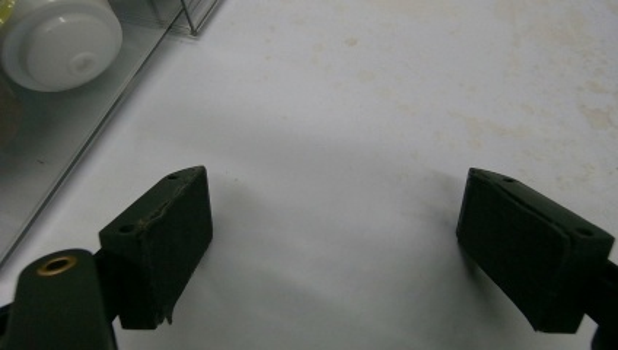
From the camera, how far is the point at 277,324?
Maybe 89 millimetres.
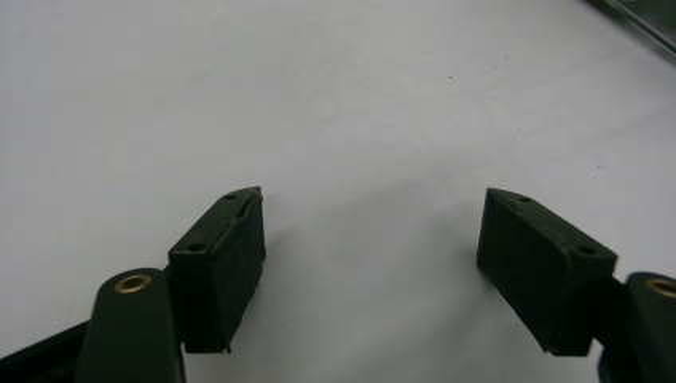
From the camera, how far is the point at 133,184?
Maybe 137 millimetres.
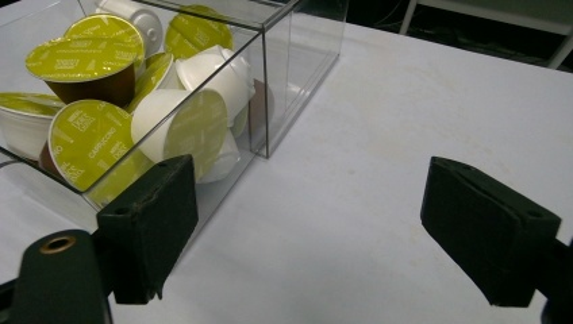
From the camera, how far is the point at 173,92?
Maybe 151 millimetres.
